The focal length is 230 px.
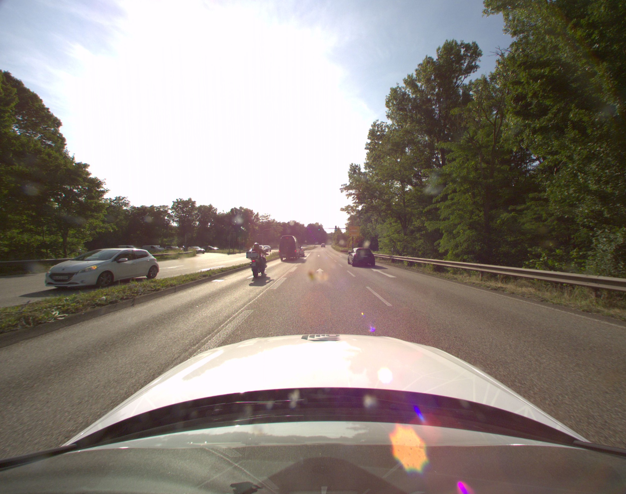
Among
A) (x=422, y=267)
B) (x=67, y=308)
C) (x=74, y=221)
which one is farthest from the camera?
(x=74, y=221)

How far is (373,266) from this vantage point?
1806 centimetres

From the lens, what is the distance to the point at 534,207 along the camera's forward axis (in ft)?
65.2

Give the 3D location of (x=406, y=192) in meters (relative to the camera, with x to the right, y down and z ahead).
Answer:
(11.04, -6.50, 29.09)

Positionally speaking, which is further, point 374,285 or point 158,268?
point 158,268

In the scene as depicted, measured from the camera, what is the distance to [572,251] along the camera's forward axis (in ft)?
29.9

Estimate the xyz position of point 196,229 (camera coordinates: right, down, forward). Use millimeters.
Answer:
(-37040, -4770, 71776)

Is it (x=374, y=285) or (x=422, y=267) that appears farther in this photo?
(x=422, y=267)

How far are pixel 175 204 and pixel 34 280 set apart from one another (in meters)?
68.5

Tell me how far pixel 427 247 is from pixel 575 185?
53.2 feet

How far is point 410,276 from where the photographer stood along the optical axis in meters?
11.9

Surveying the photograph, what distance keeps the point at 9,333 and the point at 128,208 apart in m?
86.8

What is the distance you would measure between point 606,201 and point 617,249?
1.48 meters

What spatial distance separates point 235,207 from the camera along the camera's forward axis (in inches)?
3033

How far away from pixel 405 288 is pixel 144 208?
290 ft

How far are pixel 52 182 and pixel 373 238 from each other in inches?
2548

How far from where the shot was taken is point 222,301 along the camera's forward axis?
6817 millimetres

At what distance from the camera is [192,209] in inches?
2746

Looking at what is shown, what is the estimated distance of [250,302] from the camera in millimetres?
6633

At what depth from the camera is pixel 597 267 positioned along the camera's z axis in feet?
23.7

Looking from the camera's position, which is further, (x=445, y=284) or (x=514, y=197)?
(x=514, y=197)

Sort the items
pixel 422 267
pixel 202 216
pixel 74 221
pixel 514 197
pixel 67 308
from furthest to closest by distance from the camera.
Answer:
pixel 202 216, pixel 514 197, pixel 74 221, pixel 422 267, pixel 67 308

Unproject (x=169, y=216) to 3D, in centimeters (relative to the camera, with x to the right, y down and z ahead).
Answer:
(-4458, -854, 7071)
